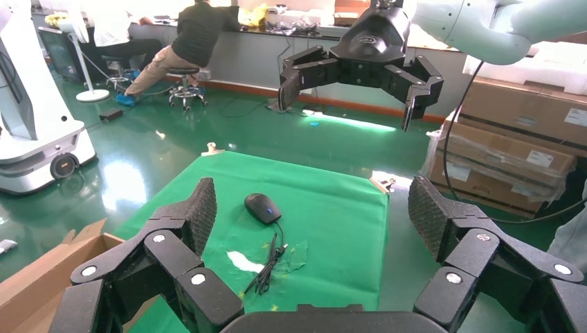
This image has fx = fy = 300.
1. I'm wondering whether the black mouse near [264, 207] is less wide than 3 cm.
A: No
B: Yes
A
